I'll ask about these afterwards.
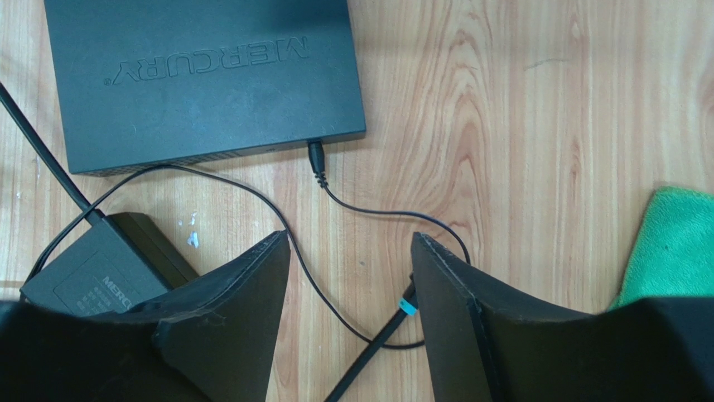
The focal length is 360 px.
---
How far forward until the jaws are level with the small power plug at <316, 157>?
6.4 cm
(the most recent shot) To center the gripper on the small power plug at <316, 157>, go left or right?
left
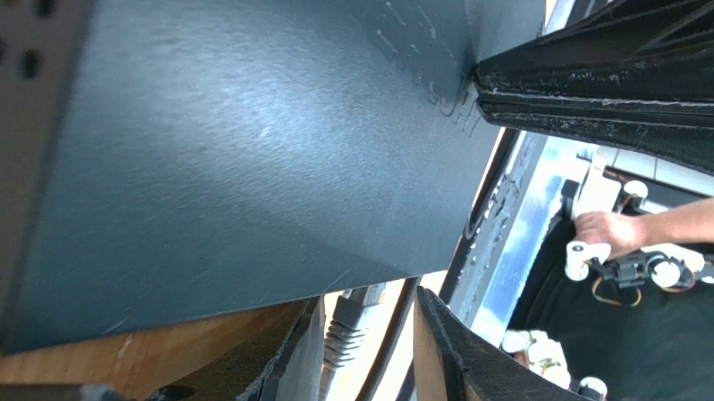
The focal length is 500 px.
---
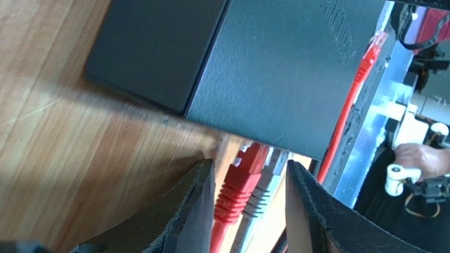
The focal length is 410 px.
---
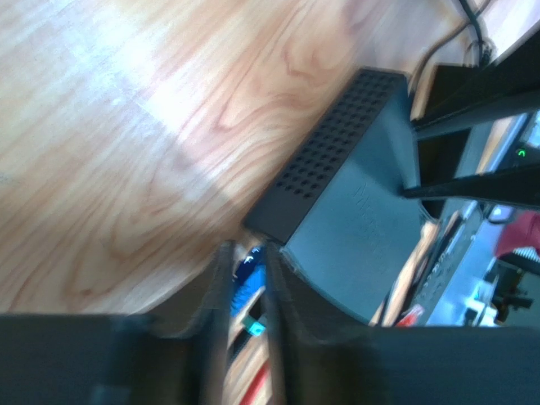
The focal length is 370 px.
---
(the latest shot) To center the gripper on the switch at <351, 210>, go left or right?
right
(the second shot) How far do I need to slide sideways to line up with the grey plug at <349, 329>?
left by 0.5 cm
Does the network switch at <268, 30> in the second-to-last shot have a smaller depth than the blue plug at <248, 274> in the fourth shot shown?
yes
